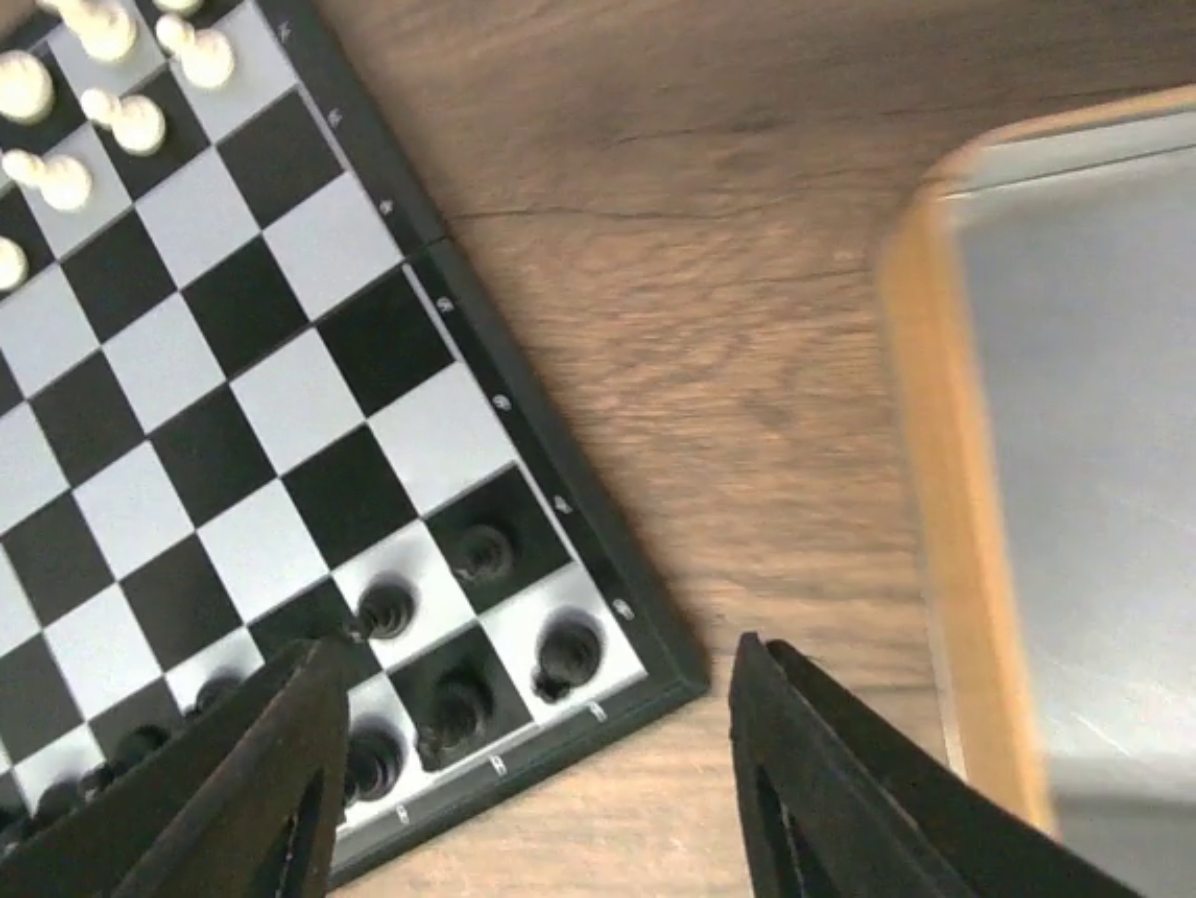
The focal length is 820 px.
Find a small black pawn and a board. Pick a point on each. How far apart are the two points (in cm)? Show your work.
Small black pawn: at (572, 648), depth ≈ 21.4 cm
Board: at (251, 406), depth ≈ 23.8 cm
Difference across the image ≈ 11.2 cm
Depth difference = 23.8 - 21.4 = 2.4 cm
Distance = sqrt(difference across the image^2 + depth difference^2) = sqrt(11.2^2 + 2.4^2) = 11.5 cm
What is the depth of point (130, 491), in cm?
24.6
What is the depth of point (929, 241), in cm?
16.7
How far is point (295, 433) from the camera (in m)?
0.235
